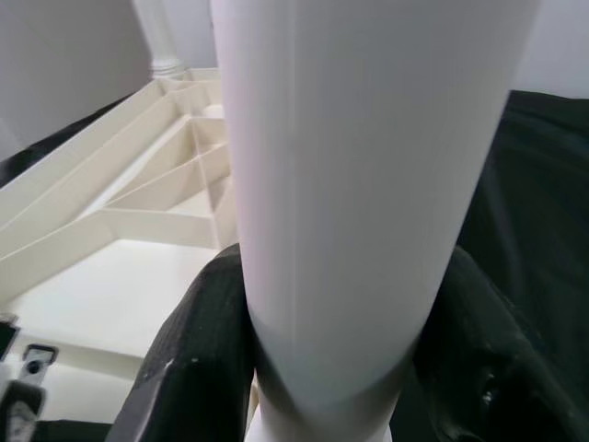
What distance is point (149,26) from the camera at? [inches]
18.7 inches.
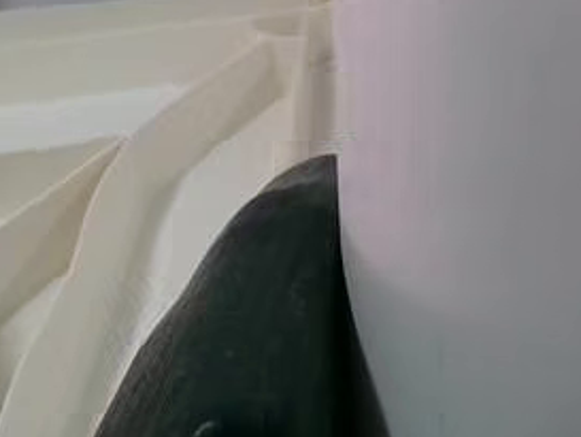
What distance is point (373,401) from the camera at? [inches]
2.8 inches.
